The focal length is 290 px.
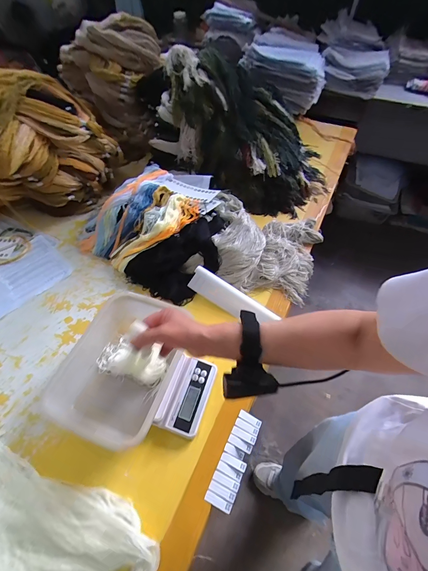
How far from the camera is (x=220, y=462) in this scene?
1.799ft

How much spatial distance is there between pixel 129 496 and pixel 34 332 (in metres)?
0.427

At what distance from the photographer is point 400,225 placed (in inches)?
81.61

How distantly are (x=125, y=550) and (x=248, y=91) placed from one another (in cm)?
130.7

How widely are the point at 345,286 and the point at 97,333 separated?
4.830 ft

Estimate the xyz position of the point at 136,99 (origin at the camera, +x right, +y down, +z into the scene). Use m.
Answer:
(-0.294, -0.705, 1.101)

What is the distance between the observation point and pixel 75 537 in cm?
46.8

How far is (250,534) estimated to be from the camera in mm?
995

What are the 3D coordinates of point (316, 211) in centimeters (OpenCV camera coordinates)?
(36.9, -26.8, 104.2)

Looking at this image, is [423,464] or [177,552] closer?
[423,464]

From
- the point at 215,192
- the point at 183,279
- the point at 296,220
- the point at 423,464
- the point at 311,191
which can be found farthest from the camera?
the point at 311,191

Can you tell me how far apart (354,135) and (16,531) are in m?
1.825

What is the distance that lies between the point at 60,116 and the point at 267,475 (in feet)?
4.449

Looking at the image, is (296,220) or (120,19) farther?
(120,19)

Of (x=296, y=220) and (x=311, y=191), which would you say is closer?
(x=296, y=220)

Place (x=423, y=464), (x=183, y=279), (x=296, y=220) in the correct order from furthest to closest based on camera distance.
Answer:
(x=296, y=220), (x=183, y=279), (x=423, y=464)

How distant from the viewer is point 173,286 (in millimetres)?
784

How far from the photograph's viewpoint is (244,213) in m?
0.848

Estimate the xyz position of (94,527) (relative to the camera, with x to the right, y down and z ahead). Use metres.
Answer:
(-0.197, 0.396, 0.475)

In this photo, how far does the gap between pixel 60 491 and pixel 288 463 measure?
54.8 centimetres

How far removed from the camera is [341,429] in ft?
1.707

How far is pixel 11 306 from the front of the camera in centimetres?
75.9

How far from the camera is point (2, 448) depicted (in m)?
0.551
